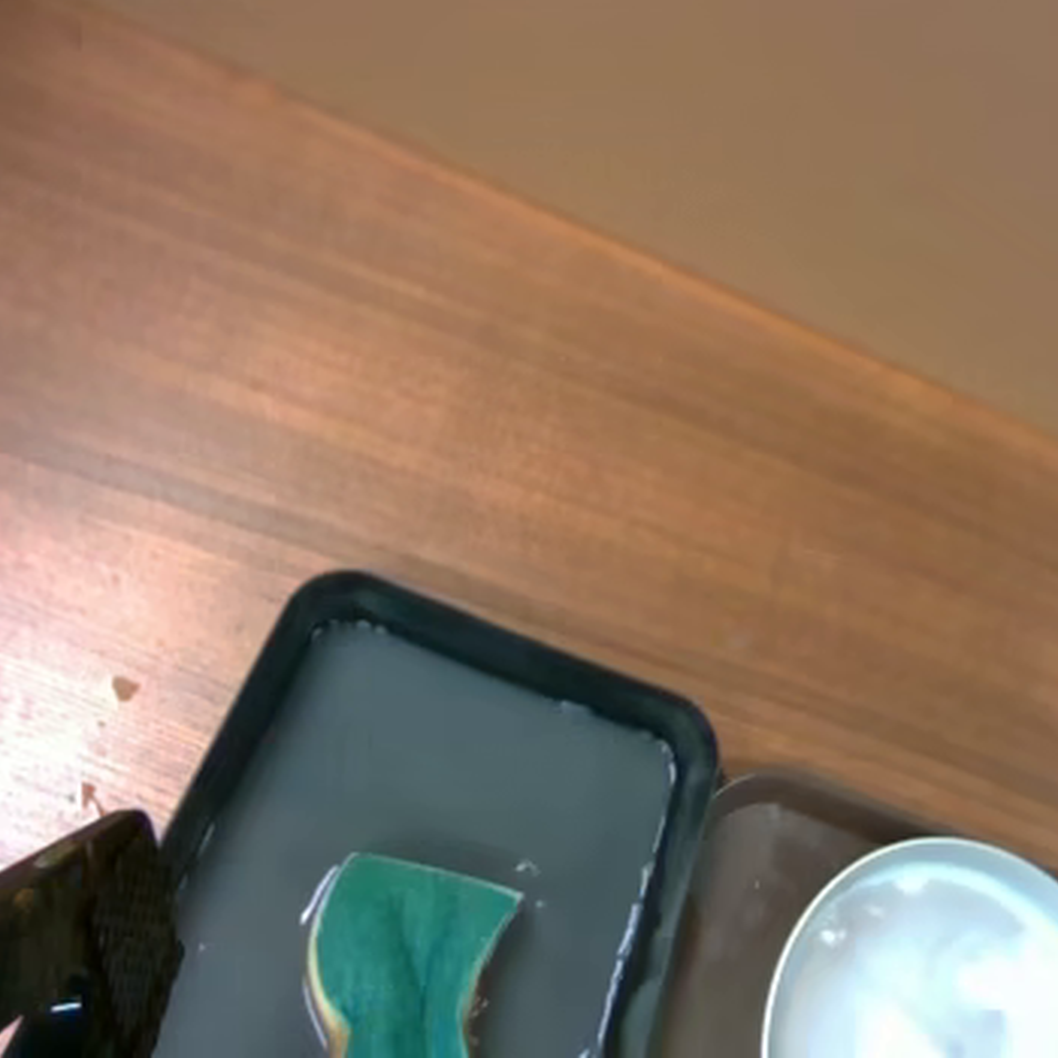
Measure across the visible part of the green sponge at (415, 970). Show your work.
True size ≈ 6.2 cm
Edges: (308, 943), (475, 985)
Size in pixels = √((475 - 308)² + (985 - 943)²) = 172 px
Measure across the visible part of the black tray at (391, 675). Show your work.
True size ≈ 20.5 cm
Edges: (177, 813), (703, 821)
Size in pixels = √((703 - 177)² + (821 - 813)²) = 526 px
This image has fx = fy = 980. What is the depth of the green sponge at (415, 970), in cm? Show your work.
Depth = focal length × true size / size in pixels = 980 × 6.2 / 172 = 35.3 cm
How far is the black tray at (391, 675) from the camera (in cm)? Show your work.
Depth = focal length × true size / size in pixels = 980 × 20.5 / 526 = 38.2 cm
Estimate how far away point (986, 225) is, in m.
0.506
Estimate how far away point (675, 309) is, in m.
0.570
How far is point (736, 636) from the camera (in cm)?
48.1
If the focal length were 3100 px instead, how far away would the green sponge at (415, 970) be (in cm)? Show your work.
Depth = focal length × true size / size in pixels = 3100 × 6.2 / 172 = 111.7 cm
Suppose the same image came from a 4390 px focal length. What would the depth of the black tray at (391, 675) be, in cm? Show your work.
Depth = focal length × true size / size in pixels = 4390 × 20.5 / 526 = 171.1 cm
